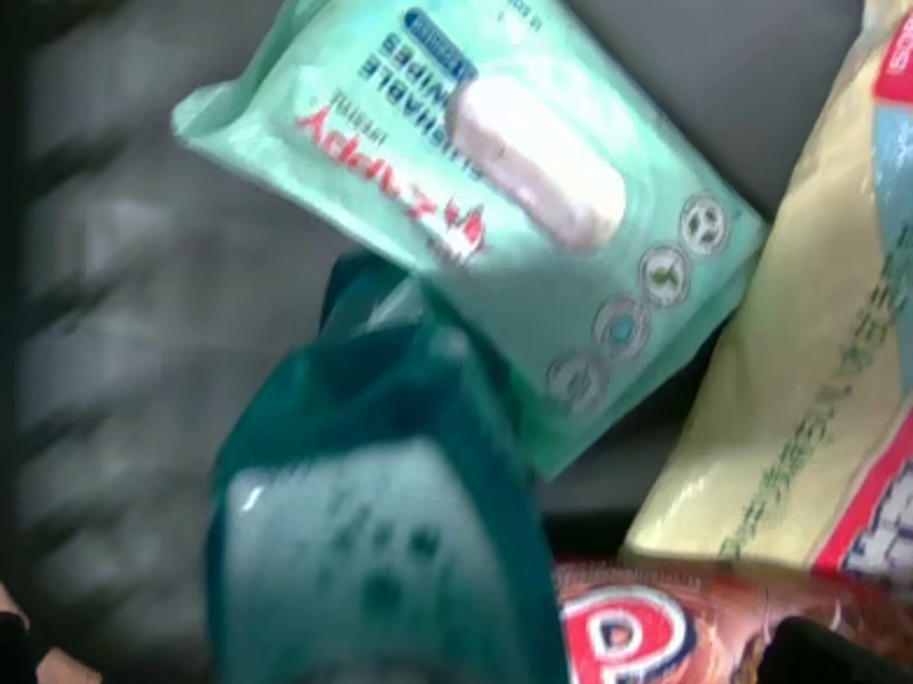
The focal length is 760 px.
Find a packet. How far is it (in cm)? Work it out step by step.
Position in the image: (428, 110)
Edge pixels: (402, 265), (599, 53)
Apparent size = sqrt((599 - 402)^2 + (265 - 53)^2) = 289 px
Actual size ≈ 6.1 cm
Distance from the camera = focal length * actual size / apparent size = 760 * 6.1 / 289 = 16.0 cm
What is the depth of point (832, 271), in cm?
16.6
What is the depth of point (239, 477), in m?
0.074
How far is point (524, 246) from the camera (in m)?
0.159
